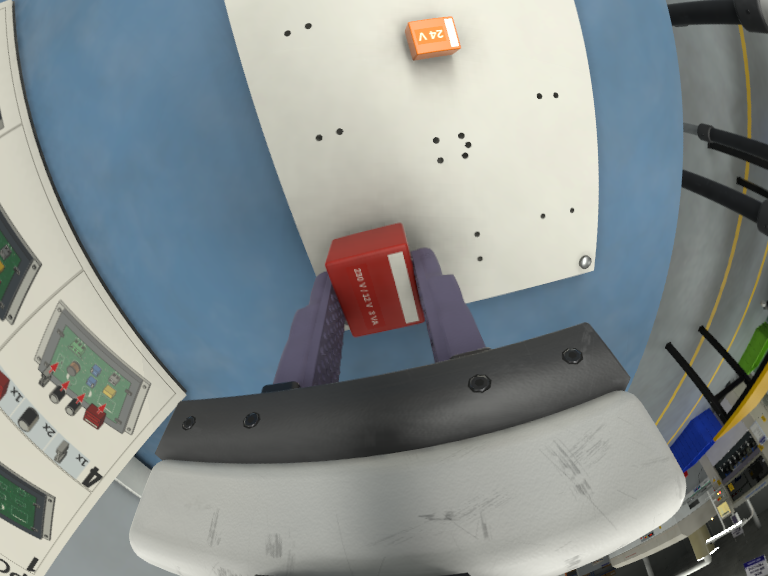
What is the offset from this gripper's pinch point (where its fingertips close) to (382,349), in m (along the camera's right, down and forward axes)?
(0.002, 0.048, 0.062)

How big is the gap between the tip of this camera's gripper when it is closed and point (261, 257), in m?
0.074

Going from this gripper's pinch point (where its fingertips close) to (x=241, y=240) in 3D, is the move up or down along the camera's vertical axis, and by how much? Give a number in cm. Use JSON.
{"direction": "up", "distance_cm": 2.3}

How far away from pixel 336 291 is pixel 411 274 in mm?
33

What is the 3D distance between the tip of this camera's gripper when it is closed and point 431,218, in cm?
4.0

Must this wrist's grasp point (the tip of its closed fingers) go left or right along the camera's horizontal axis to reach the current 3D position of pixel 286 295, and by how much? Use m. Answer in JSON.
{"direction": "left", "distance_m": 0.058}

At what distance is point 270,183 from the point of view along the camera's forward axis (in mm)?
153

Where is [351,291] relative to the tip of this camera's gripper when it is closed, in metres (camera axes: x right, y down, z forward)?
(-0.011, 0.007, -0.017)

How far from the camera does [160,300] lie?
0.188 meters

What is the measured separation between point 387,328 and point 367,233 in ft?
0.150

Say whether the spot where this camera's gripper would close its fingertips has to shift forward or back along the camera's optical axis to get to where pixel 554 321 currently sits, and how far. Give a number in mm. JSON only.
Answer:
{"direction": "forward", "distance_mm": 56}

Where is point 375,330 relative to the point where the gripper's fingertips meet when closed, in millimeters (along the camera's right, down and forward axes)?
(-1, 25, -5)

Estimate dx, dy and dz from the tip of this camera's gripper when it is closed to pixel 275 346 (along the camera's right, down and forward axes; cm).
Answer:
(-7.4, 4.7, 5.9)

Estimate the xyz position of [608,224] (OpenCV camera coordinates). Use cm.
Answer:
(15.0, -4.2, 16.9)

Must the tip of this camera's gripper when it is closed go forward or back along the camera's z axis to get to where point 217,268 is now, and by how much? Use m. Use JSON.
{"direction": "forward", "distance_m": 0.025}

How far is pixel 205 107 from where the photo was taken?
0.128 m

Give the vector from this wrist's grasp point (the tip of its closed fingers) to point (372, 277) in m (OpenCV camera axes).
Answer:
(-0.002, 0.001, -0.020)

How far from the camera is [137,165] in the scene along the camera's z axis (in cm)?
13.8

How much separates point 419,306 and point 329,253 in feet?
0.154

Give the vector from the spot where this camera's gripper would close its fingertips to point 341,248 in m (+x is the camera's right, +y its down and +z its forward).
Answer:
(-0.016, -0.012, -0.015)
